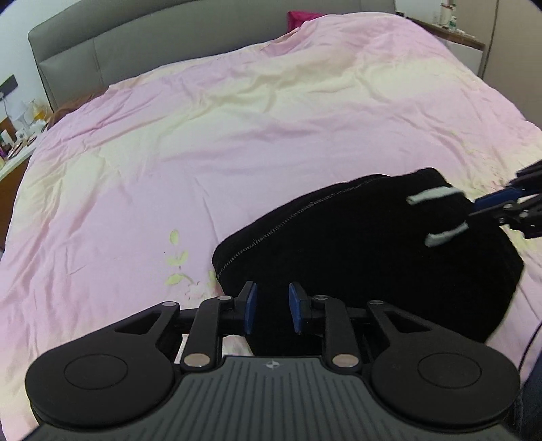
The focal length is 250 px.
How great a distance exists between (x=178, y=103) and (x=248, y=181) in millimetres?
364

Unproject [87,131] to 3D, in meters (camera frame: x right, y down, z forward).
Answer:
(-0.540, -0.273, 0.546)

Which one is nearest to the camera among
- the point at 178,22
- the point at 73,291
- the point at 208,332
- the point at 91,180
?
the point at 208,332

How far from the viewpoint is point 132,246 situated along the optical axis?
0.336 metres

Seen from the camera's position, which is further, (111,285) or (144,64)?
(144,64)

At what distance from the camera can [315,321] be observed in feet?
0.318

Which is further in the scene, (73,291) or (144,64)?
(144,64)

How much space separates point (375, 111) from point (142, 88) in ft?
2.278

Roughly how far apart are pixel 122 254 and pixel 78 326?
0.435 ft

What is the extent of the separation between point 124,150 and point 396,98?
670 mm

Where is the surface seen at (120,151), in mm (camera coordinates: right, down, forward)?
(-347, -167, 480)

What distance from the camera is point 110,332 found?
0.063 meters

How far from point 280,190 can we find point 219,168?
0.392 ft

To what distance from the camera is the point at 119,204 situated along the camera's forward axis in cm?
38.6

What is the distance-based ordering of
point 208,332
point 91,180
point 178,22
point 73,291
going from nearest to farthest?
point 208,332, point 73,291, point 91,180, point 178,22

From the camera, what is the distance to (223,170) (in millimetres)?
415

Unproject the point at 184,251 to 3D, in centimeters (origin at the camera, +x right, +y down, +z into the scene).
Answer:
(-12.1, 3.6, 33.0)

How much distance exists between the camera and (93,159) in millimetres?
476

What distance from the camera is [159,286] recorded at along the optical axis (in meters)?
0.299

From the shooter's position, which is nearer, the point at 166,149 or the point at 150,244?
the point at 150,244

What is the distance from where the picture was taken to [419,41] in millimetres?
723

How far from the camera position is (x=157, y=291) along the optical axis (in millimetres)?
295

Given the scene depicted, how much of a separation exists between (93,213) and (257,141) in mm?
336
